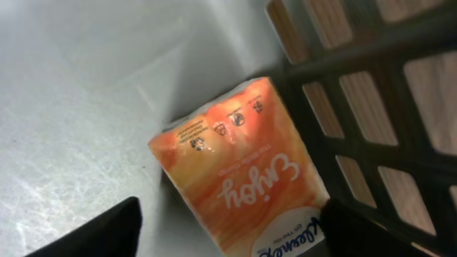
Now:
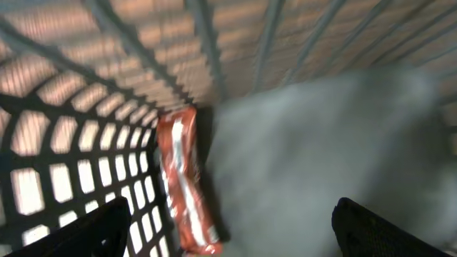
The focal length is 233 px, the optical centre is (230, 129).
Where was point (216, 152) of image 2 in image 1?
out of view
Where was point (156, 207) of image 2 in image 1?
out of view
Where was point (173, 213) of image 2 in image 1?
out of view
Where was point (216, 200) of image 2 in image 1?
out of view
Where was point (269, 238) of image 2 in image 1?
out of view
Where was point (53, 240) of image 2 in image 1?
on the gripper
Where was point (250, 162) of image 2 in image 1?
out of view
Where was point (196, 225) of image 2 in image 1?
out of view
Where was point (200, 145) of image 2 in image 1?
out of view
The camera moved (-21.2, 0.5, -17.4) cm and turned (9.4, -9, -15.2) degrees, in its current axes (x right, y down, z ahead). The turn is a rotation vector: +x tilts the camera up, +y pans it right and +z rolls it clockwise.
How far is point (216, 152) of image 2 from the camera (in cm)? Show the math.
Same point in image 1: out of view, so can't triangulate
Estimated depth ≈ 29.0 cm
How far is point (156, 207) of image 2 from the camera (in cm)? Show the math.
Same point in image 1: out of view, so can't triangulate
Estimated depth ≈ 26.5 cm
